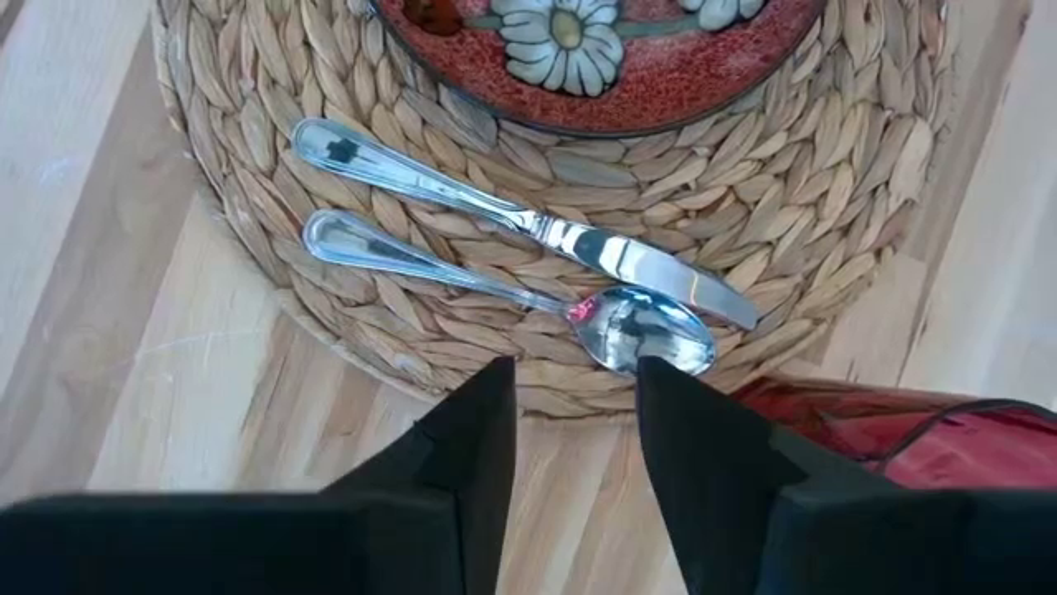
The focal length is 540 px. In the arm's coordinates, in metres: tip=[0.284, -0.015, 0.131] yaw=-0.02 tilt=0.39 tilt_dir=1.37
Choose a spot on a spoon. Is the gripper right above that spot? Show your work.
Spoon: pixel (630, 321)
Where the gripper would land: (530, 345)
Gap right in the picture: about 0.038 m
Gap up in the picture: about 0.012 m
Picture right, in the arm's axes = (cos(yaw), sin(yaw)) = (cos(-0.02), sin(-0.02)) = (1.000, -0.020)
Picture up, in the arm's axes = (-sin(yaw), cos(yaw)) = (0.020, 1.000)
Move = gap right * picture right + gap up * picture up = 0.038 * (1.000, -0.020) + 0.012 * (0.020, 1.000) = (0.038, 0.011) m
Goal = tip + move = (0.284, -0.015) + (0.038, 0.011) = (0.322, -0.004) m
Distance to move = sqrt(0.038^2 + 0.011^2) = 0.040 m
Lined up (within 0.02 m)? 0.040 >= 0.02, so no
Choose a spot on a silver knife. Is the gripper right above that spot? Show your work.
Silver knife: pixel (332, 147)
Where the gripper would land: (530, 345)
Gap right in the picture: about -0.084 m
Gap up in the picture: about 0.083 m
Picture right, in the arm's axes = (cos(yaw), sin(yaw)) = (cos(-0.02), sin(-0.02)) = (1.000, -0.020)
Picture up, in the arm's axes = (-sin(yaw), cos(yaw)) = (0.020, 1.000)
Move = gap right * picture right + gap up * picture up = -0.084 * (1.000, -0.020) + 0.083 * (0.020, 1.000) = (-0.082, 0.085) m
Goal = tip + move = (0.284, -0.015) + (-0.082, 0.085) = (0.202, 0.070) m
Distance to move = sqrt((-0.082)^2 + 0.085^2) = 0.118 m
Lined up (within 0.02 m)? 0.118 >= 0.02, so no
